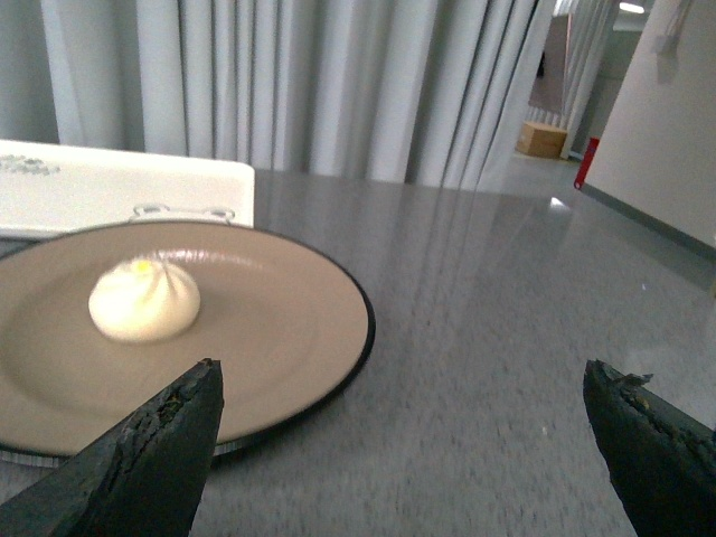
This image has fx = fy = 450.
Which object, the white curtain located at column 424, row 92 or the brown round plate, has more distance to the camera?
the white curtain
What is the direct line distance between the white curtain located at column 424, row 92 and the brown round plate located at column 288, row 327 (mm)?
around 531 millimetres
